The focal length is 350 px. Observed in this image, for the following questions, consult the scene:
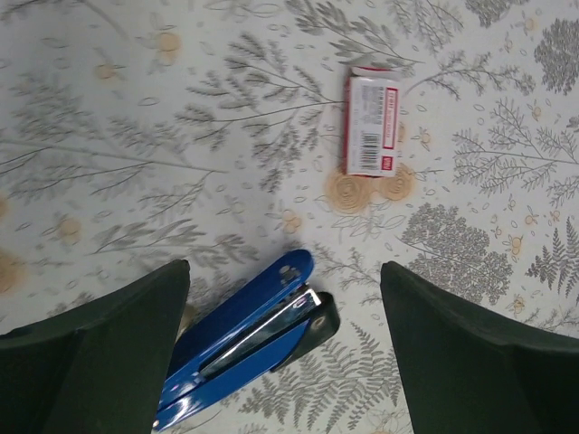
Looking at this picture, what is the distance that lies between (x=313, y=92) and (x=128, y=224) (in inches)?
6.06

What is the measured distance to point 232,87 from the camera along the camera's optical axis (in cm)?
23.2

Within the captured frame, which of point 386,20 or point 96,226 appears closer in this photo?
point 96,226

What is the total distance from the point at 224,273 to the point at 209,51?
0.15 m

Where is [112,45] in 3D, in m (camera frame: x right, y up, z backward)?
(-0.108, 0.106, -0.209)

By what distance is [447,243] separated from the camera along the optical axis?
0.30 metres

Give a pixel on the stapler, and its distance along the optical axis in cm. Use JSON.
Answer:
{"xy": [285, 353], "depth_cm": 24.2}

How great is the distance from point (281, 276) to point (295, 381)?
0.329 ft

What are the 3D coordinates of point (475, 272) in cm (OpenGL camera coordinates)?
(16.5, -4.5, -31.3)

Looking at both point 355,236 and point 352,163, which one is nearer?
point 352,163

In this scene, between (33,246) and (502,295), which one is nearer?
(33,246)

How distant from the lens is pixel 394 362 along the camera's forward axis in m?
0.30

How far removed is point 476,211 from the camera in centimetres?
30.3

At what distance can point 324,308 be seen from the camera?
0.810ft

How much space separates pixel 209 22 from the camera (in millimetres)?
222

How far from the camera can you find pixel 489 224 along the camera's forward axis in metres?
0.31

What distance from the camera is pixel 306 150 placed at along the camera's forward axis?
0.25 meters

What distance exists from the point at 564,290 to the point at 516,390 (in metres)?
0.38
